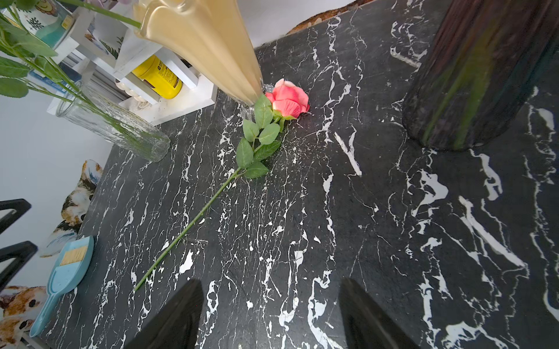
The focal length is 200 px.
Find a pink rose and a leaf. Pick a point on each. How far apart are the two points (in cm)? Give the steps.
Pink rose: at (288, 97), depth ≈ 33.2 cm
Leaf: at (245, 155), depth ≈ 36.3 cm
Offset in the image plane ≈ 11.8 cm
Depth offset = 36.3 - 33.2 = 3.1 cm
Straight-line distance = √(offset in the image plane² + depth offset²) = √(11.8² + 3.1²) = 12.2 cm
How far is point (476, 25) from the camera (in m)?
0.140
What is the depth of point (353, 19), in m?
0.386
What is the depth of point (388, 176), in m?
0.264
